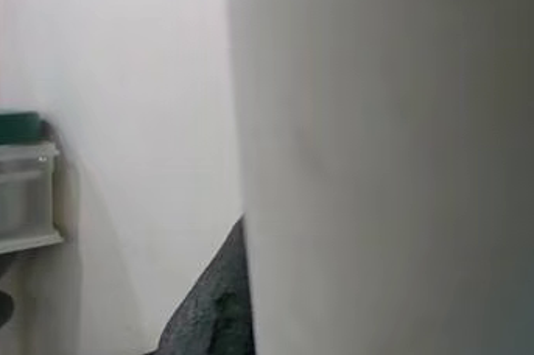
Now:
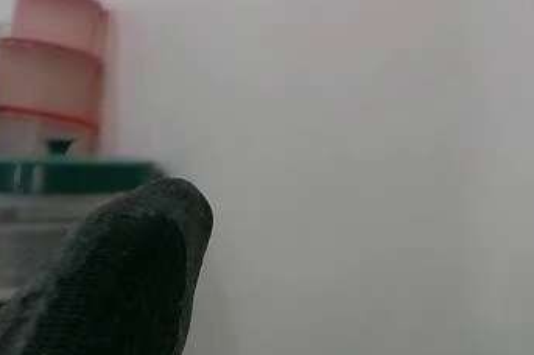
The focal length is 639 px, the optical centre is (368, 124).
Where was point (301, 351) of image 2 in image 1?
hidden
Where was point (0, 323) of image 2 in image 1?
on the gripper
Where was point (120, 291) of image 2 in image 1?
on the gripper
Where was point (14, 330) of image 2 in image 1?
on the gripper
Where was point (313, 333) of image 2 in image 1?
hidden
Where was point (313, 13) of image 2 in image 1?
out of view
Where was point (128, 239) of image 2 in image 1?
on the gripper
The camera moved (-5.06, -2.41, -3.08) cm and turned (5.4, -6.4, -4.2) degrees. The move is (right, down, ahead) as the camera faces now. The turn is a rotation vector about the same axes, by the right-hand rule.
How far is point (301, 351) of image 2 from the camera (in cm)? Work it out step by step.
Same point in image 1: hidden, so can't triangulate
Depth ≈ 83.2 cm
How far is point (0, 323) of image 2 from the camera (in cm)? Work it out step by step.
Same point in image 1: it moves with the camera, so can't triangulate
Depth ≈ 6.4 cm
